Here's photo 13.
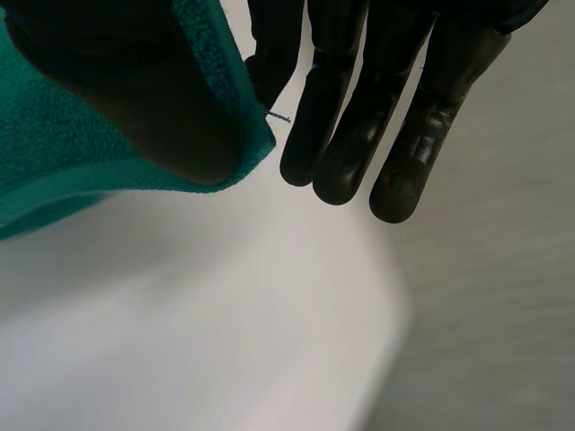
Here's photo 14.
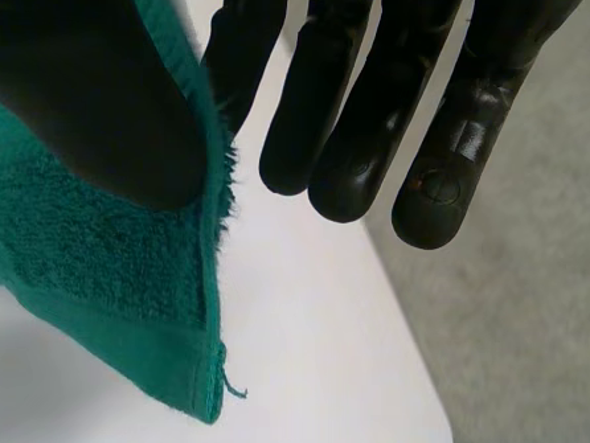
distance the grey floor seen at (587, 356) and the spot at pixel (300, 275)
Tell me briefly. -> Somewhere around 37.9 cm.
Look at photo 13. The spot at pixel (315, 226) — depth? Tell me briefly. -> Around 55.9 cm.
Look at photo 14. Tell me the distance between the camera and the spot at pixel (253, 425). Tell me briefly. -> The depth is 47.6 cm.
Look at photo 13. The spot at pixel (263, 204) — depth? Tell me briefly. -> That's 46.9 cm.
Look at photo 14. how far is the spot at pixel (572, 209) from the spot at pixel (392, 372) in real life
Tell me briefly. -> They're about 30.6 cm apart.
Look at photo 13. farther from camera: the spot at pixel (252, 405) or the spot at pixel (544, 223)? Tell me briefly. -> The spot at pixel (544, 223) lies farther out.
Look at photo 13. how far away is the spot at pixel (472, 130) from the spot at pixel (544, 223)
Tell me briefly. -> Somewhere around 17.4 cm.
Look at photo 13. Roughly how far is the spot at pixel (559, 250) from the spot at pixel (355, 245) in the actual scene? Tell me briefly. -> Looks like 30.8 cm.
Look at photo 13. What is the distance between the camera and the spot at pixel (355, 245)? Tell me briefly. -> The spot at pixel (355, 245) sits about 65.2 cm away.
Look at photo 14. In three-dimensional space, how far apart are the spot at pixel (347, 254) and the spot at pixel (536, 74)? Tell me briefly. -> Roughly 32.6 cm in a straight line.
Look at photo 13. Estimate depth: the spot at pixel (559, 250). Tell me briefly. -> 52.2 cm or so.
